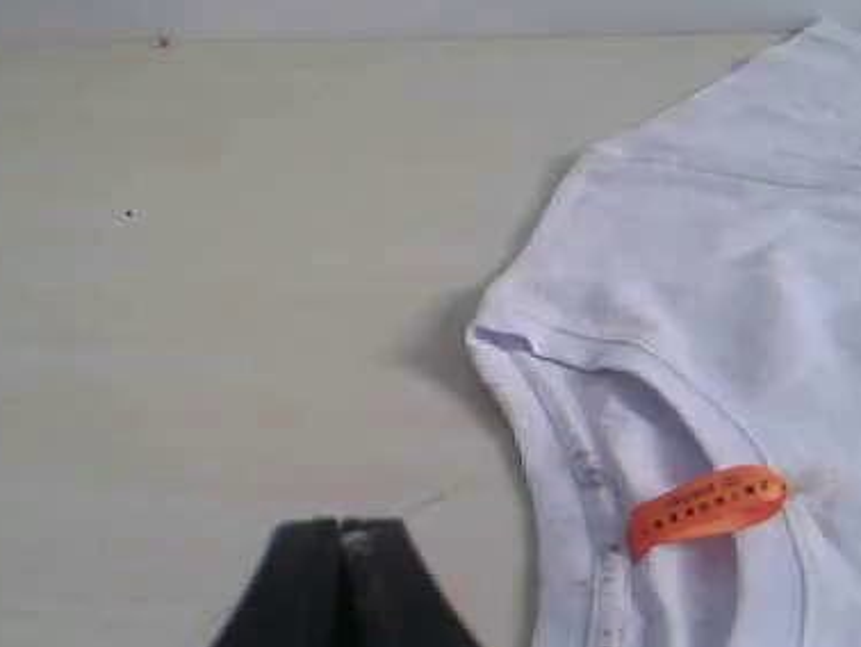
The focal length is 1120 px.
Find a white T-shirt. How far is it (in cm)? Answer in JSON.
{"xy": [752, 281], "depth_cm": 44.5}
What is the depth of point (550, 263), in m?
0.469
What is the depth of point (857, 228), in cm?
47.2
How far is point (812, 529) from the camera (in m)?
0.340
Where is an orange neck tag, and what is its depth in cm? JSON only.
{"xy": [736, 497], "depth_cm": 33.7}
